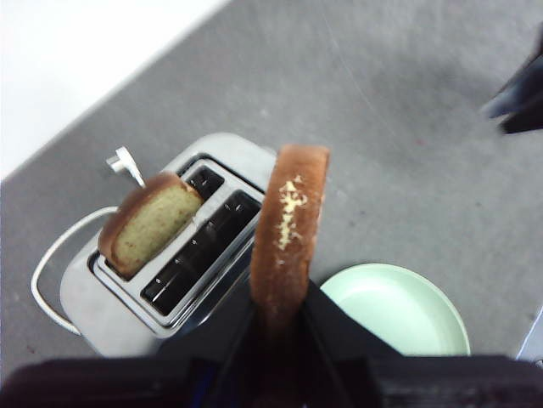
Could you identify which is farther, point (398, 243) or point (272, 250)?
point (398, 243)

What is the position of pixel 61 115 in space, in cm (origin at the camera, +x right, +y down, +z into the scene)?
(-39.1, -16.1, 70.1)

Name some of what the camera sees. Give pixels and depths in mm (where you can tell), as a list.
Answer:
- bread (289, 229): 97 mm
- cream toaster (109, 297): 364 mm
- white cord (48, 254)

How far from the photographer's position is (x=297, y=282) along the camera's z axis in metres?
0.098

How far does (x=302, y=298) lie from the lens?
10.4 cm

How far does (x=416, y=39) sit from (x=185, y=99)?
1.476ft

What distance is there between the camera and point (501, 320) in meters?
0.487

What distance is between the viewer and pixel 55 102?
2.223 feet

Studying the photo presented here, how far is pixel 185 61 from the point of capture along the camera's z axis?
77.2cm

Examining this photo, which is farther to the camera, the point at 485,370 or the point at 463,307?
the point at 463,307

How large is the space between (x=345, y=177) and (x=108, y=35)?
487 mm

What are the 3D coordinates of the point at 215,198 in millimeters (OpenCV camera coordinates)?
(-66, -6, 405)

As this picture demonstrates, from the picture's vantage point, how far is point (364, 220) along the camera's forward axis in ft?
1.870

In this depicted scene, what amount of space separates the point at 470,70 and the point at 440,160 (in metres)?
0.204

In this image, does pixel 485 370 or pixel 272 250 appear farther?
pixel 272 250

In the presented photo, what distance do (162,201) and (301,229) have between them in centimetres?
30.0

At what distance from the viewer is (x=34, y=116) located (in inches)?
26.00

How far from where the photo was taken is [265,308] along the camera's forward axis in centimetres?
9.9
